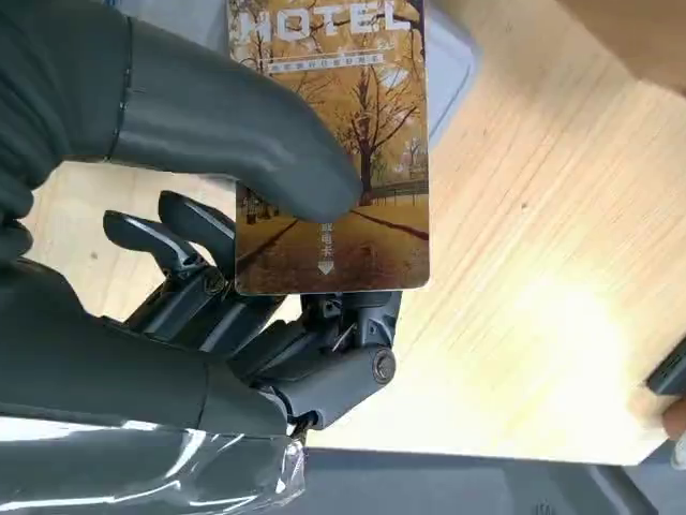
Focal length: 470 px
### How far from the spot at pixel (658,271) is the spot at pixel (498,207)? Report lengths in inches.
6.4 inches

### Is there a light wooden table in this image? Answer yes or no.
yes

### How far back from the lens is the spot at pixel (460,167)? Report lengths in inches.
9.6 inches

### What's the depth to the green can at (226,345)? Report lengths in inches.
No green can in view, so I can't say.

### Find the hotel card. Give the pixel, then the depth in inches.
(386,137), 4.7 inches

